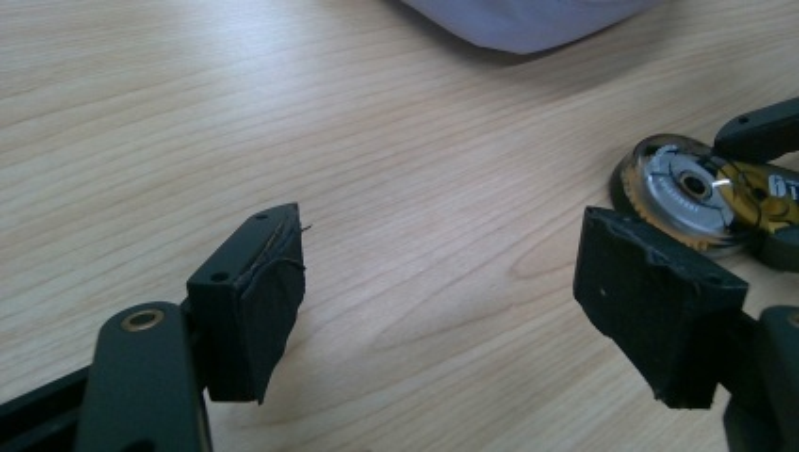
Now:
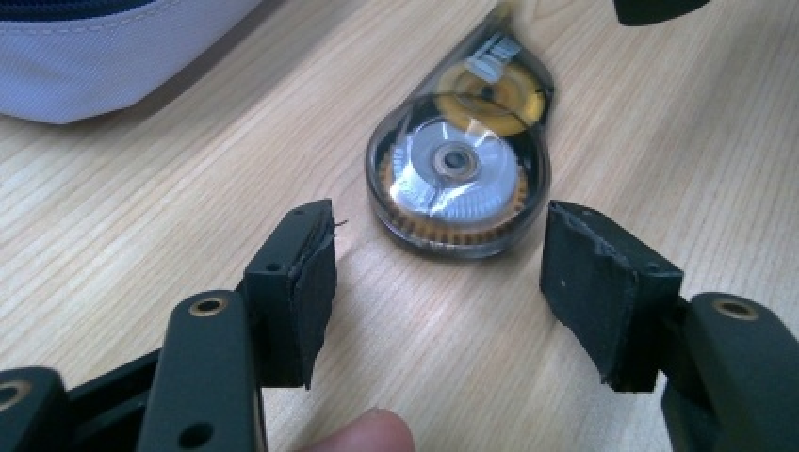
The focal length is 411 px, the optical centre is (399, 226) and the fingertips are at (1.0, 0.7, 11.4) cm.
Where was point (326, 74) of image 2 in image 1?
[637, 93]
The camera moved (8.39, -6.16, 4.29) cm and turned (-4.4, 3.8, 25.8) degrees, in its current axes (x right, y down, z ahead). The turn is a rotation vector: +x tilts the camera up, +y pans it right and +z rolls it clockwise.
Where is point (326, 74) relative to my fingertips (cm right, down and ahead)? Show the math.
Same point in image 1: (637, 93)
Lens distortion: small
Corrected for the turn = (637, 93) rotated by (4.4, -3.8, -25.8) degrees = (523, -23)
Disparity in x = 523 − 326 = 197 px
Pixels from centre = 523 − 399 = 124 px
Depth = (focal length × move right − pixels from centre × move ahead) / disparity = (411 × 8.39 − 124 × 4.29) / 197 = (3448.29 − 531.96) / 197 = 2916.33 / 197 = 14.8 cm
Right of the camera = (x − centre x) × depth / focal length = (326 − 399) × 14.8 / 411 = -2.6 cm
Down from the camera = (y − centre y) × depth / focal length = (74 − 226) × 14.8 / 411 = -5.5 cm
From the fingertips = (right, down, depth) − fingertips = (-2.6, -5.5, 14.8) − (1.0, 0.7, 11.4) = (-3.6, -6.2, 3.4) cm
Between the fingers? no
